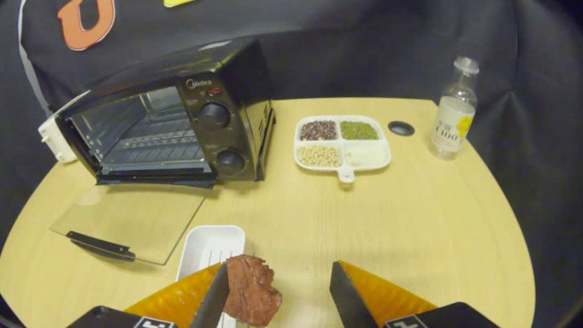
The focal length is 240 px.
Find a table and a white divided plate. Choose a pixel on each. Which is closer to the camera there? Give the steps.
Table: pixel (428, 223), depth: about 25.8 cm
White divided plate: pixel (365, 156), depth: about 35.0 cm
Comparison: 25.8 < 35.0
Closer to the camera: table
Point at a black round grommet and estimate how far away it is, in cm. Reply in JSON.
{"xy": [401, 127], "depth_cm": 41.4}
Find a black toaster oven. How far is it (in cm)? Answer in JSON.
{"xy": [171, 120], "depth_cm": 46.3}
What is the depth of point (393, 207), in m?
0.29
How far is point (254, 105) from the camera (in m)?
0.32
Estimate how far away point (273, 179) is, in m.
0.36
